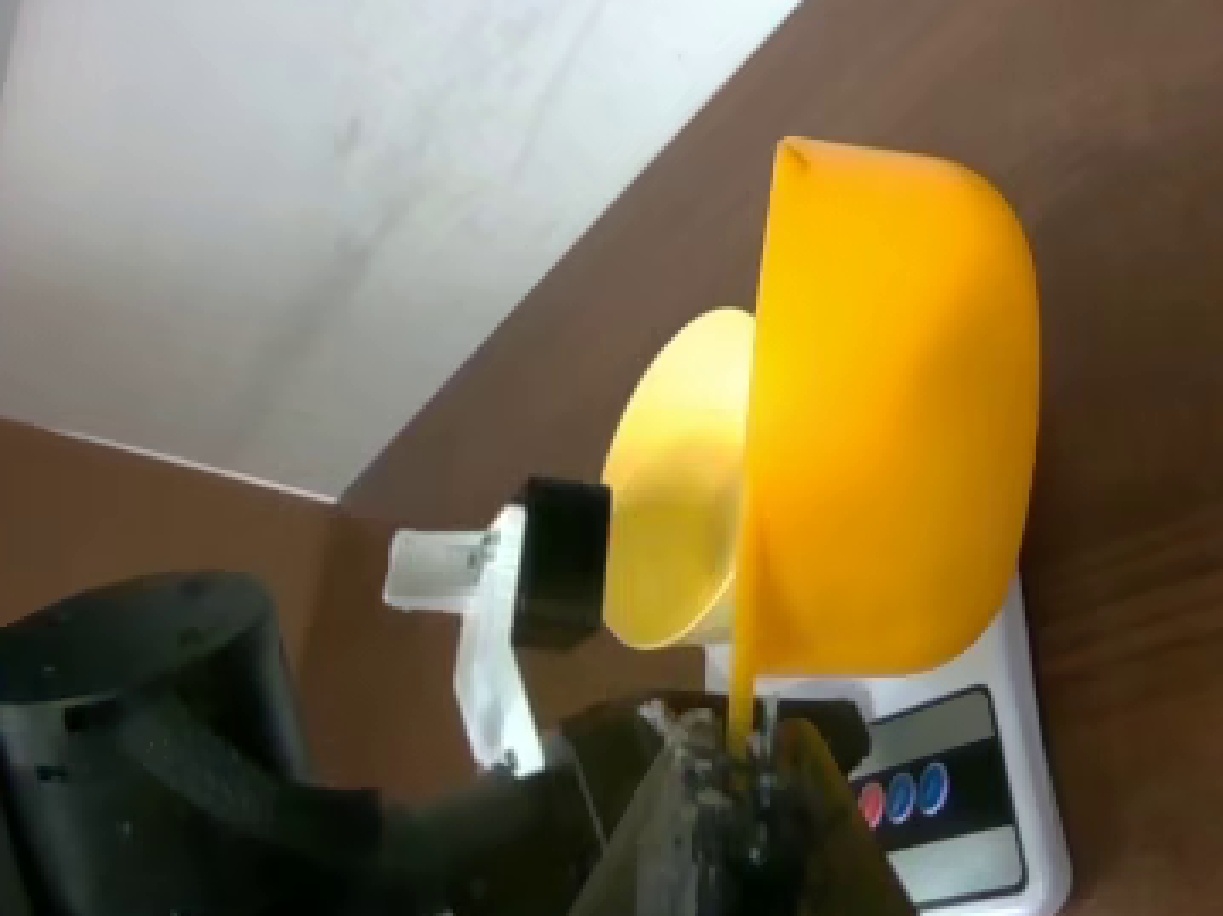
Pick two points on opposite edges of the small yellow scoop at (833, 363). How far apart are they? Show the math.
Physical size ≈ 5.4 cm
Edge pixels: (790, 672), (864, 150)
Size in the image = sqrt((864 - 790)^2 + (672 - 150)^2) = 527 px
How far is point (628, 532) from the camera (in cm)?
41.4
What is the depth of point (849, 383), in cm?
10.5
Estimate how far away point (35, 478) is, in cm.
100.4
